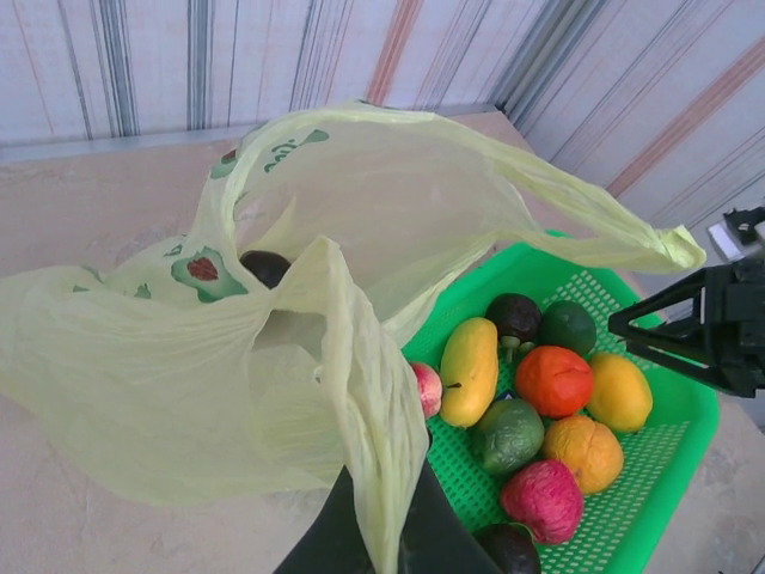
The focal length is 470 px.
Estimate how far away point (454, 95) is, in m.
0.798
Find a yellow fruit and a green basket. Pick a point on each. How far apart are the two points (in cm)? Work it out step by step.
Yellow fruit: at (469, 373), depth ≈ 44.1 cm
Green basket: at (625, 519), depth ≈ 39.0 cm
Difference across the image ≈ 16.8 cm
Depth difference = 44.1 - 39.0 = 5.1 cm
Distance = √(difference across the image² + depth difference²) = √(16.8² + 5.1²) = 17.6 cm
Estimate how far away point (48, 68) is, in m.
0.451
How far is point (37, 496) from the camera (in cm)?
33.1
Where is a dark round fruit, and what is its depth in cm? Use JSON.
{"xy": [508, 544], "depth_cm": 36.5}
